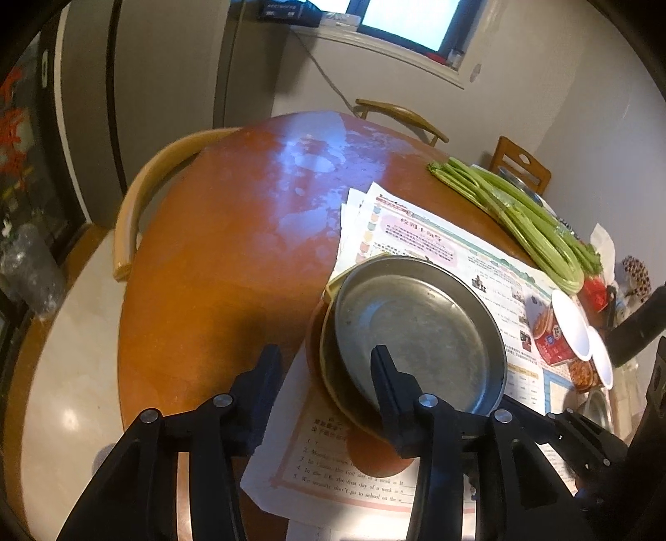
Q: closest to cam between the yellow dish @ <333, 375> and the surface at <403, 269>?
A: The yellow dish @ <333, 375> is nearer the lens.
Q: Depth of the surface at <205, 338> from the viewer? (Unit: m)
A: That's 0.162 m.
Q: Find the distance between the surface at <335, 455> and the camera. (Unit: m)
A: 0.137 m or so.
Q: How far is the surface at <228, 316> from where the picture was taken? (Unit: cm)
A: It's about 17.7 cm away.
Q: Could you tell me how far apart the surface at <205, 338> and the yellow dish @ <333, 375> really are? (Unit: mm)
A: About 93 mm, straight-line.
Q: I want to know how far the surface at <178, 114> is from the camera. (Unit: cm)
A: Looks like 57.8 cm.
